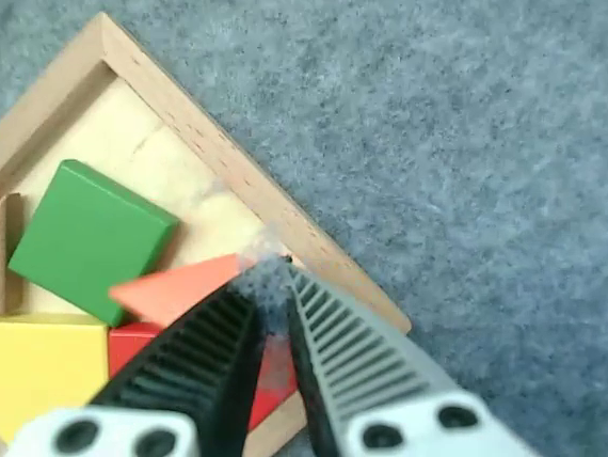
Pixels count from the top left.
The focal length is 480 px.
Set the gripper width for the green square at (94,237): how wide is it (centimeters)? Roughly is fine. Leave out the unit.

3

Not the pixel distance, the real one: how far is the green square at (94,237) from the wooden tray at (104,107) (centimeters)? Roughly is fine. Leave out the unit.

4

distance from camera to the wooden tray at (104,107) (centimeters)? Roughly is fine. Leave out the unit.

14

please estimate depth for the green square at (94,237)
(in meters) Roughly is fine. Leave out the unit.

0.13

